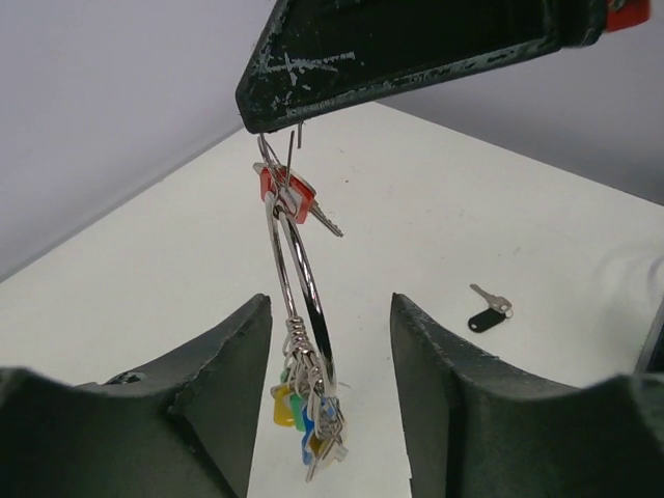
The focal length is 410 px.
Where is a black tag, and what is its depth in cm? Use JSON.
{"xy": [490, 316], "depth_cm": 47.5}
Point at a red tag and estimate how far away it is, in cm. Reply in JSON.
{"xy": [616, 20], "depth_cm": 7.9}
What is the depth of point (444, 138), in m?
0.709
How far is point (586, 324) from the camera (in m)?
0.464
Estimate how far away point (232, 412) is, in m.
0.092
